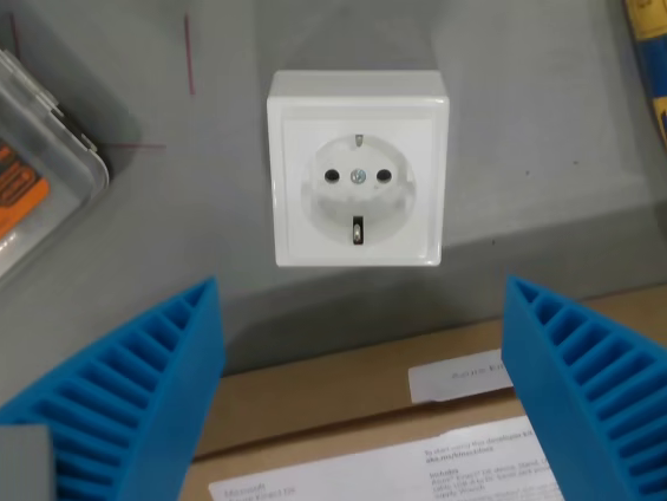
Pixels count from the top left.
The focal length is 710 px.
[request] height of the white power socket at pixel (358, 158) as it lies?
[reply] 5.0 cm
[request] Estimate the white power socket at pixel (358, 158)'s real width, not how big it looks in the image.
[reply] 5.9 cm
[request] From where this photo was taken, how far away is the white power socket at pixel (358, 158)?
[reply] 25.4 cm
